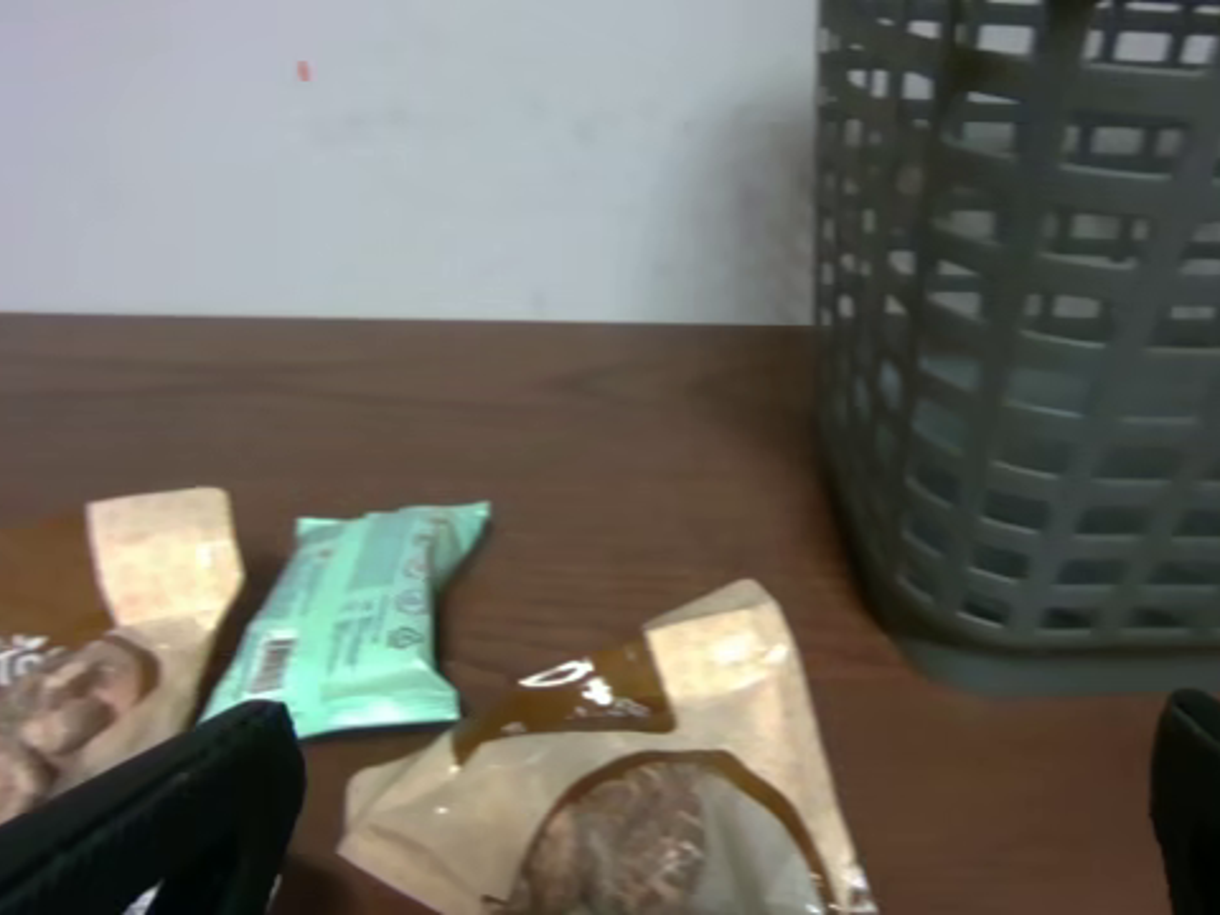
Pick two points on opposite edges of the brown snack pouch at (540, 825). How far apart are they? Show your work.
Actual size ~ 13.4 cm
Opposite edges: (375, 875), (820, 742)
Size in pixels = sqrt((820 - 375)**2 + (875 - 742)**2) = 464 px
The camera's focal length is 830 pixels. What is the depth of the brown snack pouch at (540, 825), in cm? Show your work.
Distance = focal length * actual size / size in pixels = 830 * 13.4 / 464 = 24.0 cm
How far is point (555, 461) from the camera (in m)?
0.458
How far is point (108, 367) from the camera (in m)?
0.529
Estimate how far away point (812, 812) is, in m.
0.233
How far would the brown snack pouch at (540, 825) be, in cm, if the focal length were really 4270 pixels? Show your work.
Distance = focal length * actual size / size in pixels = 4270 * 13.4 / 464 = 123.3 cm
